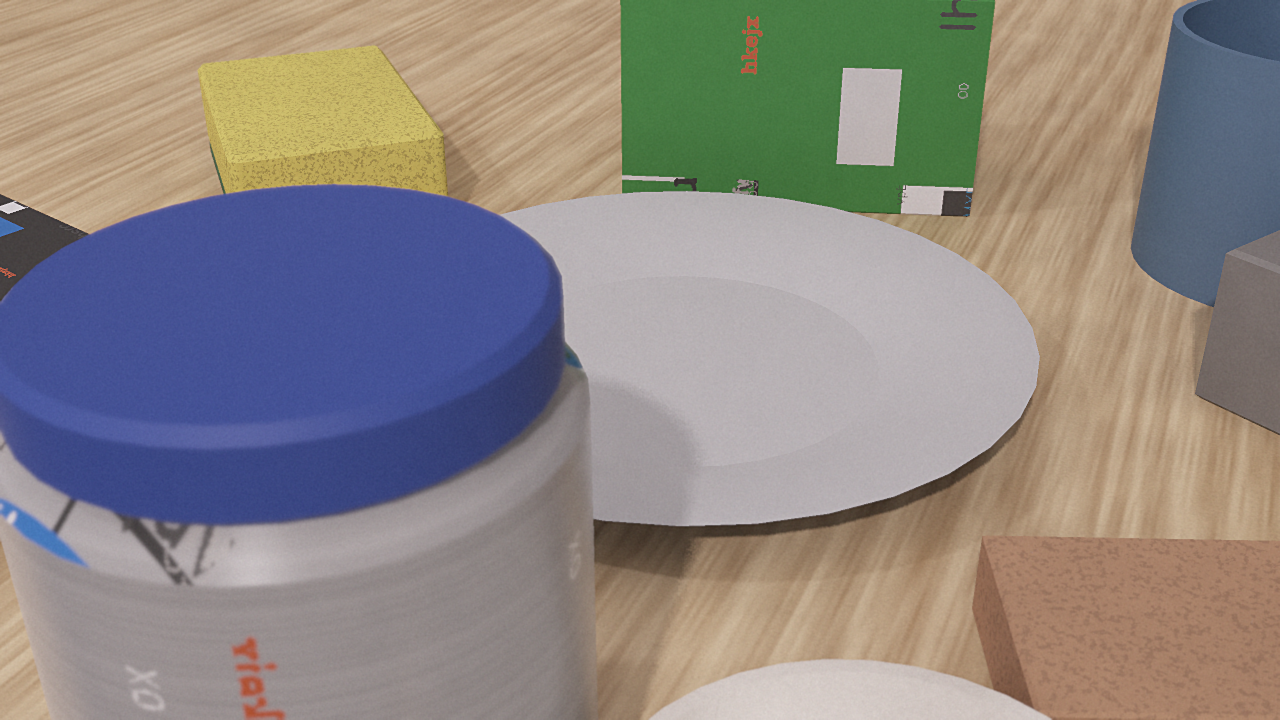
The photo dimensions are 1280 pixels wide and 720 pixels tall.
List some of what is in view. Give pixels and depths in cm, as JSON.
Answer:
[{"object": "sponge", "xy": [319, 123], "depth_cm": 47.9}]

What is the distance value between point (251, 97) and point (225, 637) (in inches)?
14.28

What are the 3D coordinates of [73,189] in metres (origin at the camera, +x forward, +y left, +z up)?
(0.524, 0.213, 0.064)

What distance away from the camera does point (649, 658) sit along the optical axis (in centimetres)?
29.4

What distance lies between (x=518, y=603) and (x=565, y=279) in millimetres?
252

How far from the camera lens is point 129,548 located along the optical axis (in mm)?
176

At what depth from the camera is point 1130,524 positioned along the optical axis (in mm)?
336

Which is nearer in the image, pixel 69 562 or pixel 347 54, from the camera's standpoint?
pixel 69 562

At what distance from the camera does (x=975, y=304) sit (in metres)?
0.407

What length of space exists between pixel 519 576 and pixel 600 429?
0.173 metres

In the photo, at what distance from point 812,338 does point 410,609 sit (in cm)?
24.5

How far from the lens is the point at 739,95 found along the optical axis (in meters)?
0.485

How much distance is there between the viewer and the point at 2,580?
0.318 m

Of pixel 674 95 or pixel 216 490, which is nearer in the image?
pixel 216 490

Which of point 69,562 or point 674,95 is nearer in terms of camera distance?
point 69,562

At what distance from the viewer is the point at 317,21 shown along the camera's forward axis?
725mm

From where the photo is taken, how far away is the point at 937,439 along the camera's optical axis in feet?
1.128

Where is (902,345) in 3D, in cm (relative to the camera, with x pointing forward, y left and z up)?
(40.0, -7.5, 0.4)
